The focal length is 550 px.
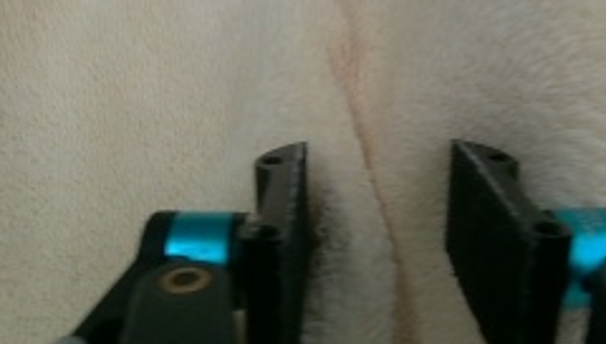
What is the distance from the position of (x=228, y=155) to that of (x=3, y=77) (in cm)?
7.5

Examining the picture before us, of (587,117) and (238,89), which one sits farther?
(238,89)

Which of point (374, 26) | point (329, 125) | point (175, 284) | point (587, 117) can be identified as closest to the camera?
point (175, 284)

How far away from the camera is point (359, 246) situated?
0.400 ft

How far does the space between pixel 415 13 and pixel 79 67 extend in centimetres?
10.1

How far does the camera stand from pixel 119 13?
17.0 centimetres

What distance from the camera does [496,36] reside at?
132 mm

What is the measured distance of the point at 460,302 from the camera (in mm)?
113

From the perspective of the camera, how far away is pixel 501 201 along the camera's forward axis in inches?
3.38

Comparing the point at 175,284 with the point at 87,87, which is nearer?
the point at 175,284

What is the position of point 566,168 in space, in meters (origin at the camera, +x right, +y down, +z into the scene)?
(0.056, -0.001, 0.114)

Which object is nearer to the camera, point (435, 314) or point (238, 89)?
point (435, 314)

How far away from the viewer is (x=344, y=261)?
0.12 meters

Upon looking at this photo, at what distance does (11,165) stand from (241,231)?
0.10 meters

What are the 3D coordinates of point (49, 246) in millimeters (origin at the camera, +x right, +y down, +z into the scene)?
(-68, 20, 150)

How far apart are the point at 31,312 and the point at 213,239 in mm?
89

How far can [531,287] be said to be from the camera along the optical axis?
3.02 inches

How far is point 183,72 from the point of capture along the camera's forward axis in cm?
16.4

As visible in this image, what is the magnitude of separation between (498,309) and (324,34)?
0.09 metres

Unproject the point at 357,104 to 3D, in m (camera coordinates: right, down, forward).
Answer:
(0.015, -0.018, 0.150)

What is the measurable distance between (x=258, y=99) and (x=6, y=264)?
0.260 feet

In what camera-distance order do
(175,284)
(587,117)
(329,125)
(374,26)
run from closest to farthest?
(175,284), (587,117), (329,125), (374,26)

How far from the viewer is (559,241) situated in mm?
75
